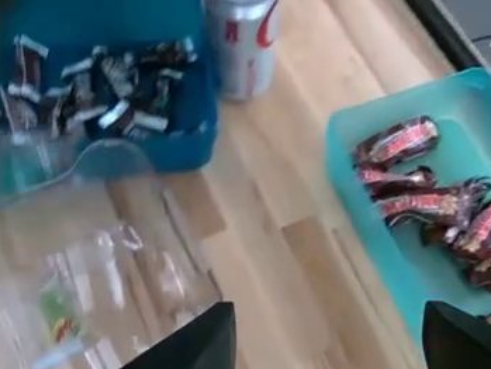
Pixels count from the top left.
[request] If grasping right here misses the dark red candy bar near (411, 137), should the retry be further to the left or right in the camera view?
[reply] right
[request] Which way, right or left, is the correct direction to pan the camera to centre the dark red candy bar?
[reply] right
